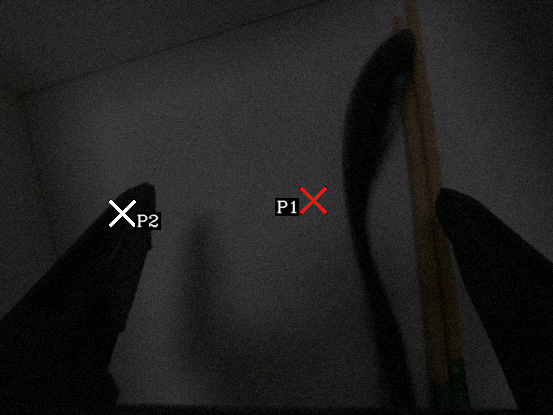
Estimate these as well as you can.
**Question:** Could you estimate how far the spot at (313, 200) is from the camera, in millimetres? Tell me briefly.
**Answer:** Measured from the camera, the spot at (313, 200) is 172mm away.

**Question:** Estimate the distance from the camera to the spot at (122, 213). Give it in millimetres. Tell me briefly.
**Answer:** The spot at (122, 213) appears at a camera distance of 105mm.

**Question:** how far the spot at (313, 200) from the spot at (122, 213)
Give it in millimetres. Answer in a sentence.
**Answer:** The direct distance between the spot at (313, 200) and the spot at (122, 213) works out to 91mm.

